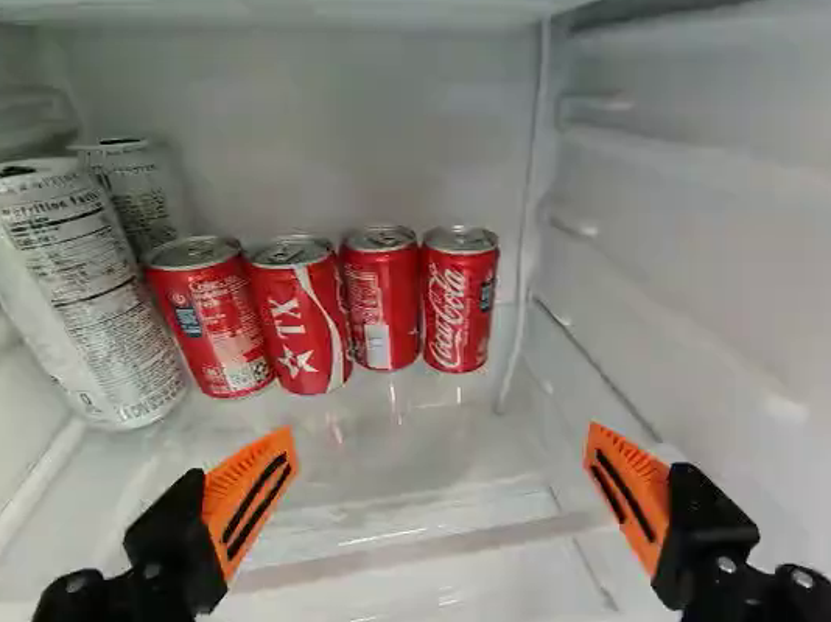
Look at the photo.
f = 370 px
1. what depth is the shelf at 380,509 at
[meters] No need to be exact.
approx. 0.39 m
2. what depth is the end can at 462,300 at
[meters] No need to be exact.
approx. 0.26 m
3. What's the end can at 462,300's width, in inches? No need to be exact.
approx. 2 in
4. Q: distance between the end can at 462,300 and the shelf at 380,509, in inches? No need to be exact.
approx. 10 in
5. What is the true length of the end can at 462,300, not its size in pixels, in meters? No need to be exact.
approx. 0.11 m
